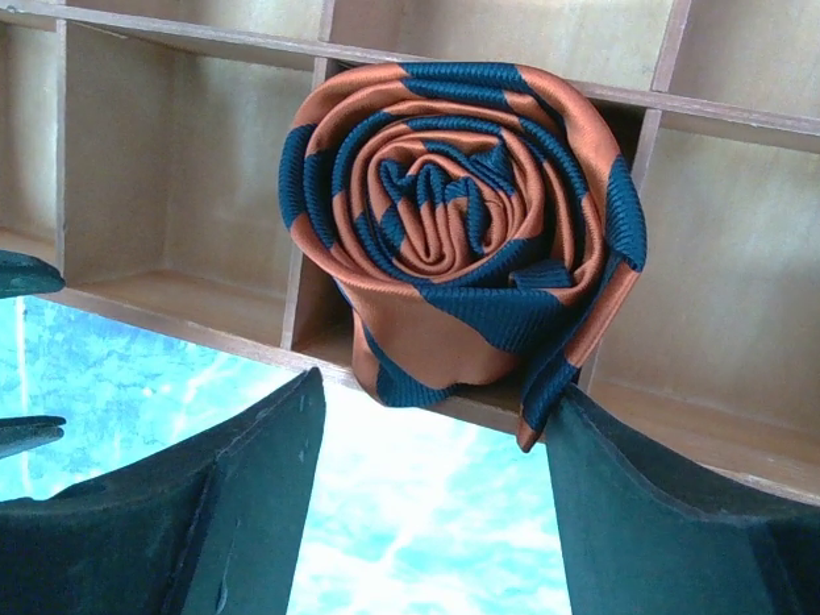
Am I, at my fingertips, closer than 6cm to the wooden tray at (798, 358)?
Nope.
